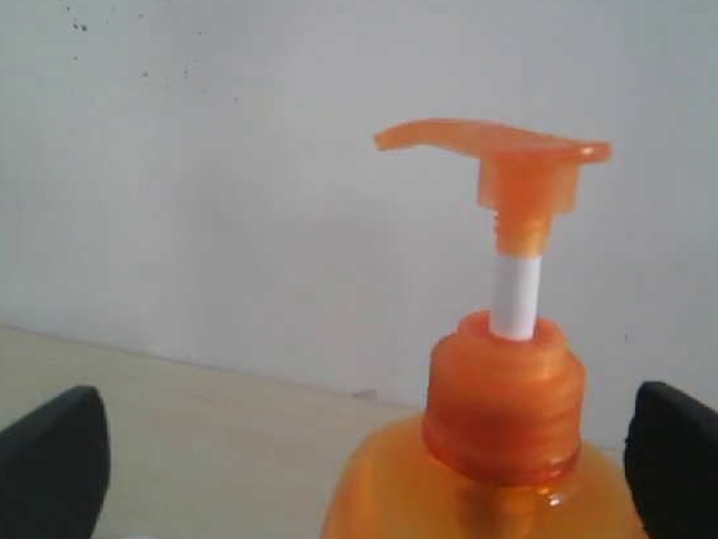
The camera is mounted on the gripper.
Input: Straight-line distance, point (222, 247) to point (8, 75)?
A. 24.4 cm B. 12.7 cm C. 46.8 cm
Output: A
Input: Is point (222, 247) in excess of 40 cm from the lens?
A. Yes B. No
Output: A
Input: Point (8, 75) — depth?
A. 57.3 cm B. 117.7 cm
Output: A
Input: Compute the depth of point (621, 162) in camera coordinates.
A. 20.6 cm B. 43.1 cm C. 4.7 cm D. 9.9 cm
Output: B
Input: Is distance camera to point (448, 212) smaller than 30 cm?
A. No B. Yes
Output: A
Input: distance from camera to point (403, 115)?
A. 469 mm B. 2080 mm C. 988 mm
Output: A
